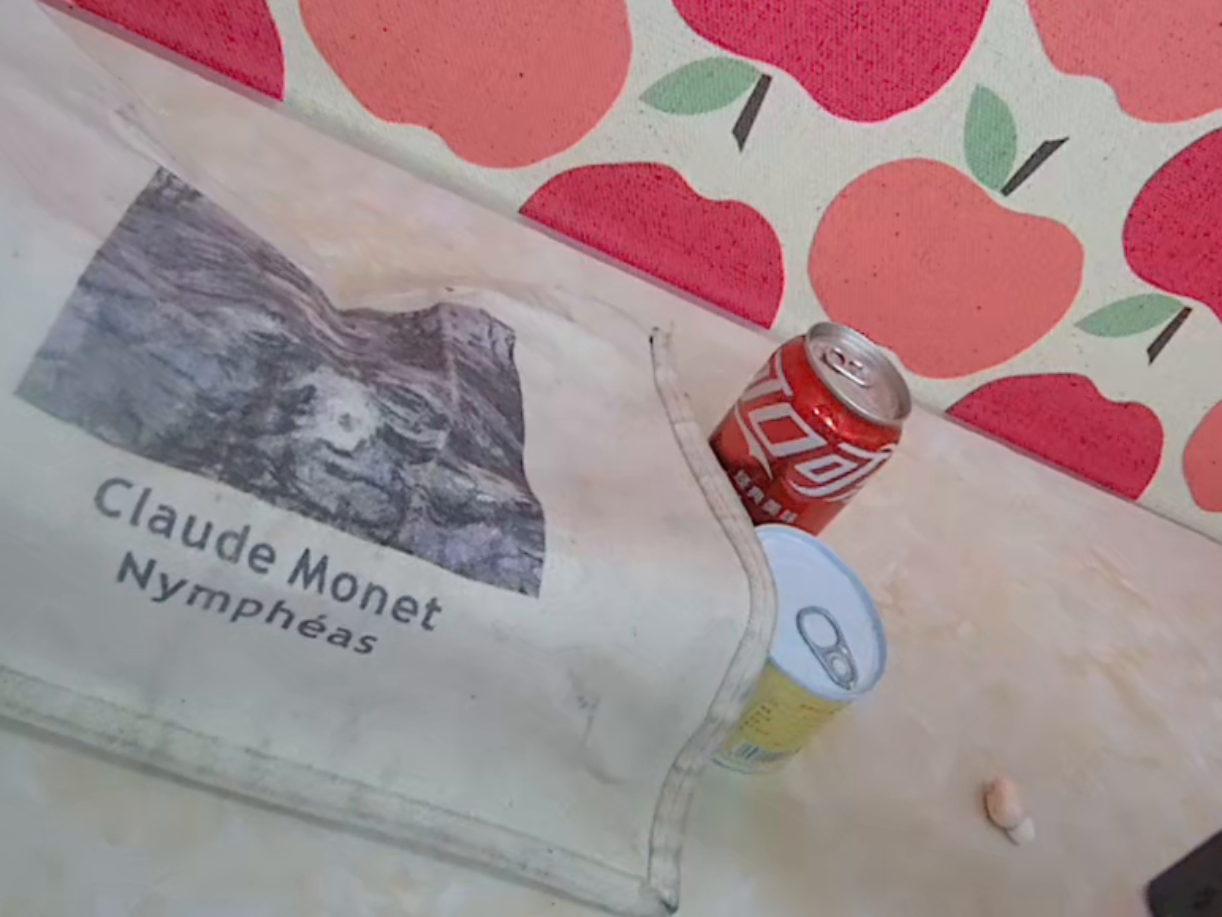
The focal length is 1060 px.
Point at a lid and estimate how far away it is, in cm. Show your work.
Position in the image: (830, 643)
Opposite edges: (816, 539), (834, 698)
Apparent span = √((834 − 816)² + (698 − 539)²) = 160 px
Actual span ≈ 6.5 cm
Distance = focal length × actual span ÷ apparent span = 1060 × 6.5 ÷ 160 = 43.1 cm
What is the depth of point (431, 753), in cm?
34.8
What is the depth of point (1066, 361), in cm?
74.3
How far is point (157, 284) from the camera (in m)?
0.338
